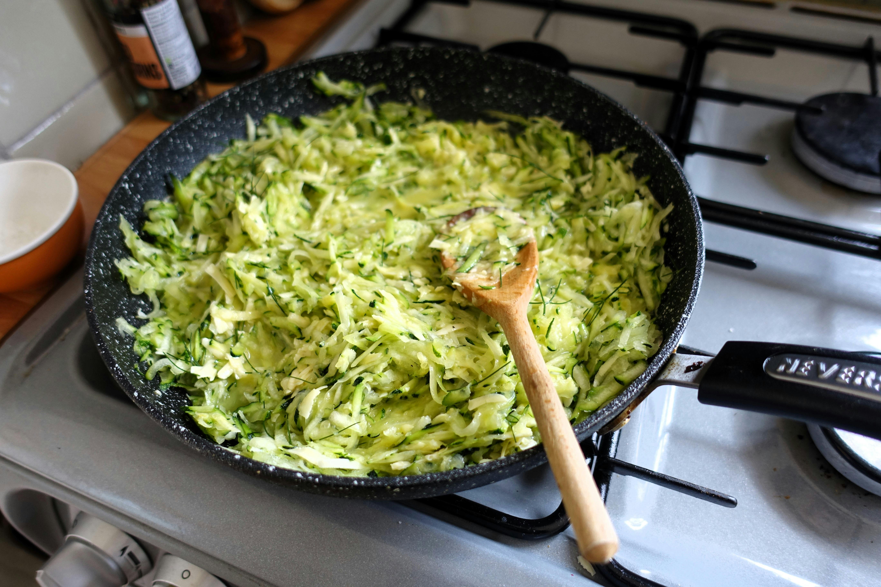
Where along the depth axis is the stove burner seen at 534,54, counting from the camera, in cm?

54.7

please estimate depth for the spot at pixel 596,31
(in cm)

59.8

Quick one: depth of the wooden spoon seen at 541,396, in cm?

31.1

